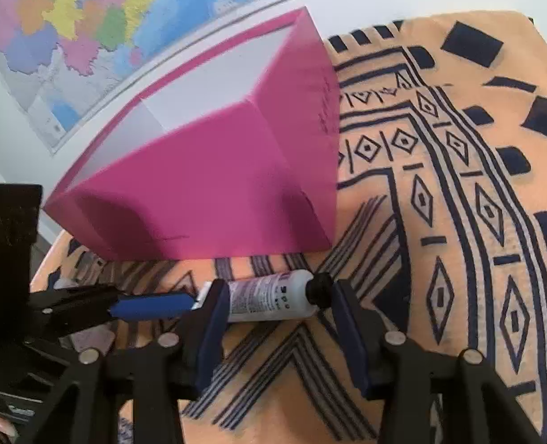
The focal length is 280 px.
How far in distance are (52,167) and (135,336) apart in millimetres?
828

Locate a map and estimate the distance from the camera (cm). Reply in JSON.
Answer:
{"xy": [110, 18], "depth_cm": 30.3}

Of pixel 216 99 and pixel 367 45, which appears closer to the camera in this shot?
pixel 367 45

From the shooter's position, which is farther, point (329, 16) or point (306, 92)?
point (329, 16)

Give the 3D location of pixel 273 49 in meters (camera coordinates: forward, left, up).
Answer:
(0.282, 0.001, 0.205)

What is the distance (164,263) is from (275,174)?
0.161m

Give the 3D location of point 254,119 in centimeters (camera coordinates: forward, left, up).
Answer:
(10.3, 0.7, 4.0)

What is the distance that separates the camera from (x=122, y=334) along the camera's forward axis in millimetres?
197

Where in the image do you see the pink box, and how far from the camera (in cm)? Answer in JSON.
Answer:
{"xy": [218, 188], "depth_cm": 14.1}

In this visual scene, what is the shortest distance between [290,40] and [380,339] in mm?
171

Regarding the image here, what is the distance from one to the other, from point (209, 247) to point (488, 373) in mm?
183

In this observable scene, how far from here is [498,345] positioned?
83mm

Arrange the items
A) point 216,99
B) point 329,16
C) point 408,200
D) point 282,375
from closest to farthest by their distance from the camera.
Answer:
1. point 282,375
2. point 408,200
3. point 329,16
4. point 216,99

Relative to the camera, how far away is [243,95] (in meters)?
0.343

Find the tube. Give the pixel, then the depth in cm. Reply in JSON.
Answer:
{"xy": [267, 298], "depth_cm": 13.1}

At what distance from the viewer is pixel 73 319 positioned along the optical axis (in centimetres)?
13.5

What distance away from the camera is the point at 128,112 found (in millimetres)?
350

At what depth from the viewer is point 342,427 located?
95 mm

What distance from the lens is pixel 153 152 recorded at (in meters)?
0.127

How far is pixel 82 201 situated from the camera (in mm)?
184
